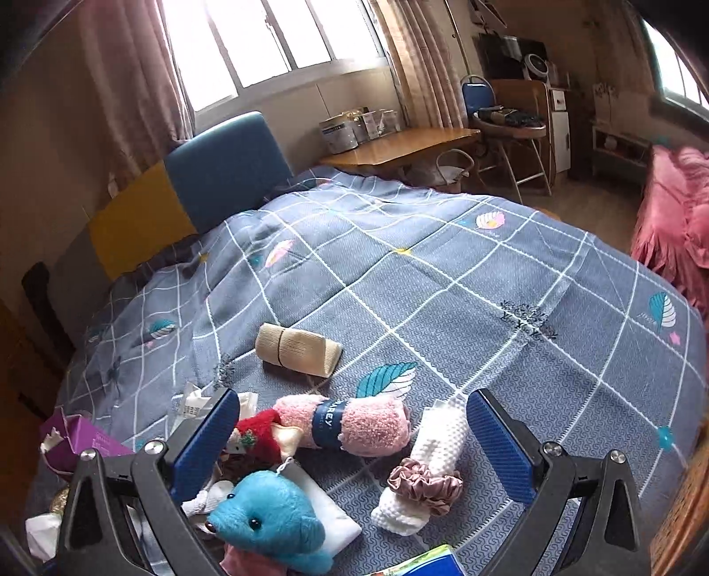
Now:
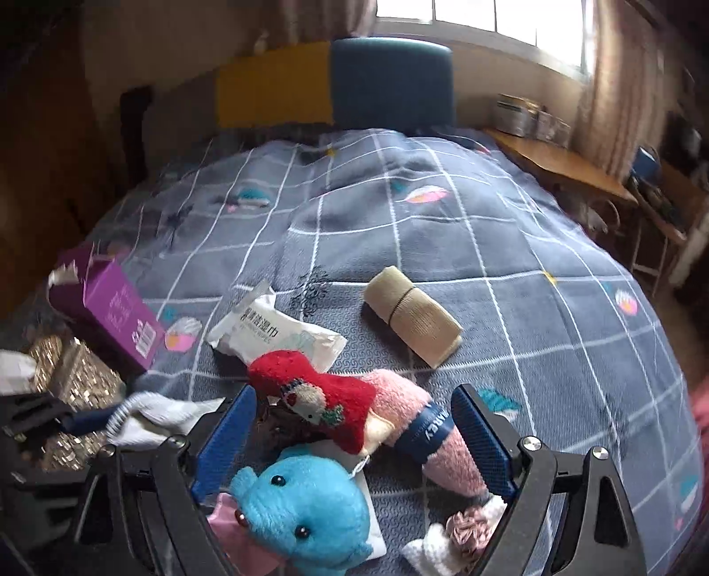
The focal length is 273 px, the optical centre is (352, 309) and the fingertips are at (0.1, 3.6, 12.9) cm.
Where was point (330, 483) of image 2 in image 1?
[260, 481]
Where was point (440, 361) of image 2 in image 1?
[330, 369]
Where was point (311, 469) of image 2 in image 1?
[247, 479]
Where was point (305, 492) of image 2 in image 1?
[244, 493]
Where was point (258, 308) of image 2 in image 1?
[190, 402]
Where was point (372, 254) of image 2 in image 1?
[253, 323]
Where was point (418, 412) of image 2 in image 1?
[314, 411]
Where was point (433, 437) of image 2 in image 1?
[332, 422]
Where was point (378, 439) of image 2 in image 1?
[292, 442]
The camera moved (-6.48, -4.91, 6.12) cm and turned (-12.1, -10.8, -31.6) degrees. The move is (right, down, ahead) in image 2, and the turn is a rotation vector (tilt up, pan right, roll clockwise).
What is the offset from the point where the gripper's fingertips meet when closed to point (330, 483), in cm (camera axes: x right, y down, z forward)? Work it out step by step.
In image 1: (260, 481)
Lens distortion: significant, but it mostly cancels in the depth
Corrected for the turn = (260, 481) rotated by (12.1, 10.8, 31.6) degrees = (267, 355)
Parallax in y = 355 − 483 = -128 px
Pixels from centre = 355 − 309 = 46 px
Depth = (focal length × move down − pixels from centre × move ahead) / parallax = (273 × (-4.91) − 46 × 6.12) / (-128) = (-1340.43 − 281.52) / (-128) = -1621.95 / (-128) = 12.7 cm
Right of the camera ≈ -1.2 cm
Down from the camera ≈ 9.5 cm
From the fingertips = (right, down, depth) − fingertips = (-1.2, 9.5, 12.7) − (0.1, 3.6, 12.9) = (-1.3, 5.9, -0.2) cm
If I closed now, would that point be between the fingertips? no
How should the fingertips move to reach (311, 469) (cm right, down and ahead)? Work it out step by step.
In image 1: (247, 479)
Lens distortion: significant, but it mostly cancels in the depth
Corrected for the turn = (247, 479) rotated by (12.1, 10.8, 31.6) degrees = (258, 347)
Parallax in y = 347 − 469 = -122 px
Pixels from centre = 347 − 309 = 38 px
Depth = (focal length × move down − pixels from centre × move ahead) / parallax = (273 × (-4.91) − 38 × 6.12) / (-122) = (-1340.43 − 232.56) / (-122) = -1572.99 / (-122) = 12.9 cm
Right of the camera ≈ -2.3 cm
Down from the camera ≈ 8.8 cm
From the fingertips = (right, down, depth) − fingertips = (-2.3, 8.8, 12.9) − (0.1, 3.6, 12.9) = (-2.4, 5.2, 0.0) cm
If I closed now, would that point be between the fingertips? no
